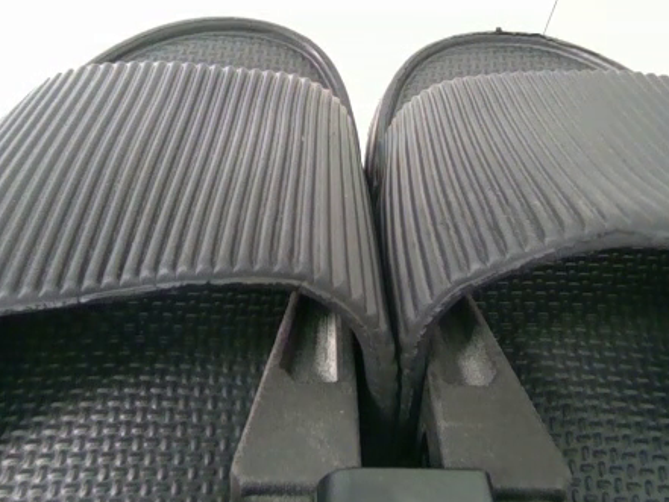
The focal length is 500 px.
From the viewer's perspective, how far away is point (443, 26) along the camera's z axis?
38.5 centimetres

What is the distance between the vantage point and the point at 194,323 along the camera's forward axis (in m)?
0.097

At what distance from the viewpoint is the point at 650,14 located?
0.368m

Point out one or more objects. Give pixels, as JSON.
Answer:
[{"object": "black slippers", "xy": [158, 166]}]

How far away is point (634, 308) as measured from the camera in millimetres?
100

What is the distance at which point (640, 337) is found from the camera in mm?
98

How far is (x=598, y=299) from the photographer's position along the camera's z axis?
101 millimetres

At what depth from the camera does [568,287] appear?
0.335 feet
